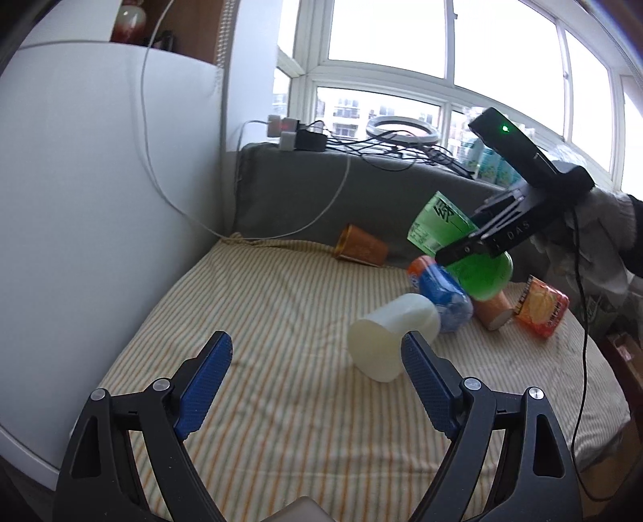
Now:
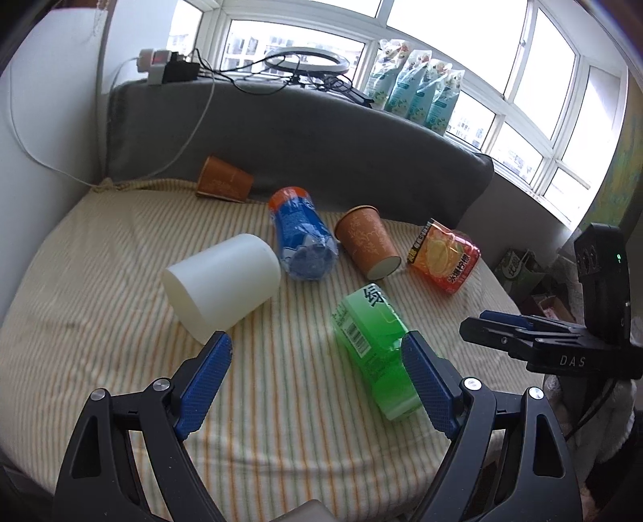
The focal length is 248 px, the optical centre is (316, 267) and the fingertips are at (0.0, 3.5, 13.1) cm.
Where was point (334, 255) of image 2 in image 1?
[470, 311]
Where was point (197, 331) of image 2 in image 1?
[377, 372]
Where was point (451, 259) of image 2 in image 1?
[547, 307]
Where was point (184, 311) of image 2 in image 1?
[364, 356]
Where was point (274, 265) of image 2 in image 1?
[437, 318]
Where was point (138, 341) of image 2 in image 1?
[317, 381]
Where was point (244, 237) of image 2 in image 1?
[414, 295]
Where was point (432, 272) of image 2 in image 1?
[533, 320]
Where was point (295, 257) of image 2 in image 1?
[445, 312]
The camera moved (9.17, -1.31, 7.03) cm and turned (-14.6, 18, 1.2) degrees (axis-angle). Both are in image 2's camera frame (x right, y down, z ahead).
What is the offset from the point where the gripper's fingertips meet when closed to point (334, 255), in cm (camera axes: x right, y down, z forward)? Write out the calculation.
In image 1: (470, 311)
Lens distortion: too large to triangulate
Depth: about 28.0 cm
Right of the camera = (x - centre x) * depth / focal length = (334 - 316) * 28.0 / 248 = 2.0 cm
Down from the camera = (y - centre y) * depth / focal length = (255 - 267) * 28.0 / 248 = -1.4 cm
From the fingertips = (right, down, depth) - fingertips = (2.0, -1.4, 28.0) - (0.0, 3.5, 13.1) = (2.0, -4.9, 14.9) cm
Would closing now pinch that exact spot? no
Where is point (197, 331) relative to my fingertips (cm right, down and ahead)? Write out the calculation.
In image 1: (377, 372)
Lens distortion: too large to triangulate
Depth: about 19.1 cm
Right of the camera: about -10.3 cm
Down from the camera: about 5.5 cm
From the fingertips = (right, down, depth) - fingertips = (-10.3, 5.5, 19.1) - (0.0, 3.5, 13.1) = (-10.3, 2.0, 6.0) cm
Would closing now pinch that exact spot? no
